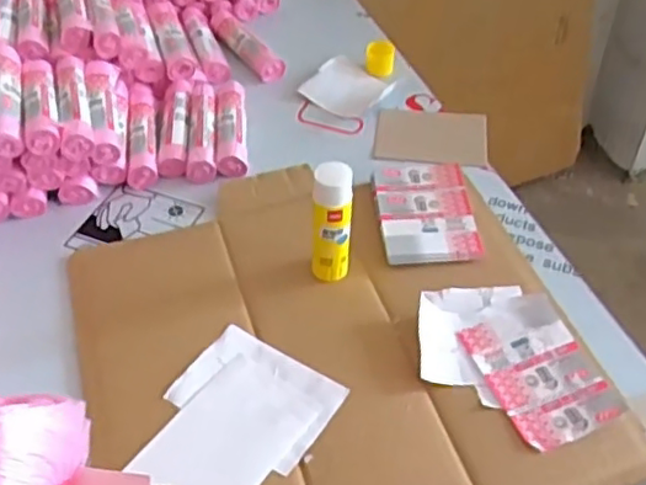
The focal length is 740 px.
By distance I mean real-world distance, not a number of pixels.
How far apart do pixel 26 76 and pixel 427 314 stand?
1.351 ft

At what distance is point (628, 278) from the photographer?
119.1 centimetres

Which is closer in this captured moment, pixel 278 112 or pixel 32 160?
pixel 32 160

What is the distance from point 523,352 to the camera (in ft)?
1.807

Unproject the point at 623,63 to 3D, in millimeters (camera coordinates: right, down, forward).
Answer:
(525, -313, 1300)

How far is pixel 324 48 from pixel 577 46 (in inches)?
20.28

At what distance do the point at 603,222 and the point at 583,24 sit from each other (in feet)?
1.102

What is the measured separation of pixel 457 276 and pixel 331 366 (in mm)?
131

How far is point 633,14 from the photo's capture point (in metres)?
1.248

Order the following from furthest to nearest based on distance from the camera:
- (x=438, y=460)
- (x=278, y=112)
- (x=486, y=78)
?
1. (x=486, y=78)
2. (x=278, y=112)
3. (x=438, y=460)

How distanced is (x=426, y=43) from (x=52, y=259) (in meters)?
0.628

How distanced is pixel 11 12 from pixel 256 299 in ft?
1.280

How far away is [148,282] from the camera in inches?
23.63

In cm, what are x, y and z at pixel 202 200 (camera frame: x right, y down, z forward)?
(-11.0, -3.9, 67.2)

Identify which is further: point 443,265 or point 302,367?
point 443,265

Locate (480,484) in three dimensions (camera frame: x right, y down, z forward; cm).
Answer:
(10.4, 15.9, 48.8)

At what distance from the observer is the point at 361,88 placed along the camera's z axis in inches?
30.56

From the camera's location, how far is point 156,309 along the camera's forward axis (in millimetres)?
580

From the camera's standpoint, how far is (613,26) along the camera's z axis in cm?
128.8

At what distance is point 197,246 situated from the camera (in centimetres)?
63.4

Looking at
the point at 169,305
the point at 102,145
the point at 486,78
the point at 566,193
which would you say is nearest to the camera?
the point at 169,305

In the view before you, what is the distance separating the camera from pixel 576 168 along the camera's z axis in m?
1.398
